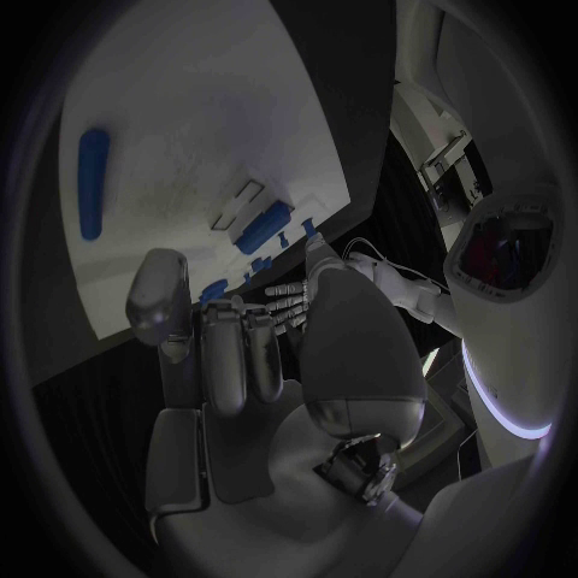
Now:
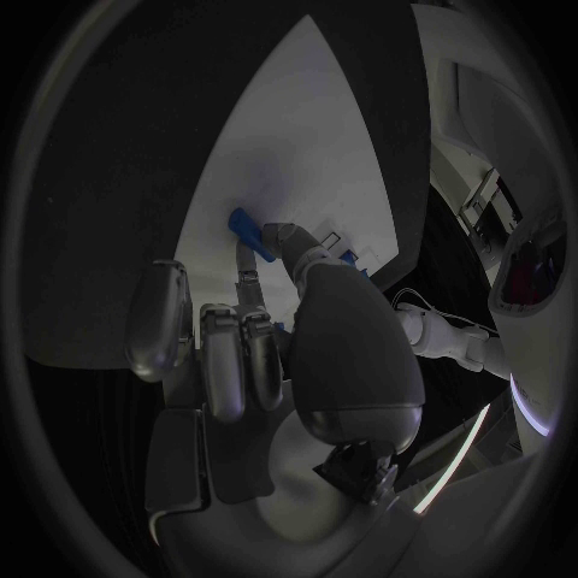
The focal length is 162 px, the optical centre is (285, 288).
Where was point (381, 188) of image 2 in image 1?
[323, 123]
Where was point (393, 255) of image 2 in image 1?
[343, 204]
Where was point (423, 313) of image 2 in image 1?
[374, 264]
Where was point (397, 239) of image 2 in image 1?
[349, 188]
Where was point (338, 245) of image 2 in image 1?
[264, 194]
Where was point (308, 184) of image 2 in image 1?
[204, 120]
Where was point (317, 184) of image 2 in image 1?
[218, 118]
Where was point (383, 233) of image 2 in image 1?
[329, 179]
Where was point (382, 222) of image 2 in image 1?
[327, 166]
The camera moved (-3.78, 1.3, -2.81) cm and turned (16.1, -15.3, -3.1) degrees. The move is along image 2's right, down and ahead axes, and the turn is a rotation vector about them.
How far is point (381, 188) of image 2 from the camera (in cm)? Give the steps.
Match in image 1: (323, 123)
Lens distortion: too large to triangulate
Depth ≈ 14.5 cm
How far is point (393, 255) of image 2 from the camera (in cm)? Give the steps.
Match in image 1: (343, 204)
Lens distortion: too large to triangulate
Depth ≈ 32.2 cm
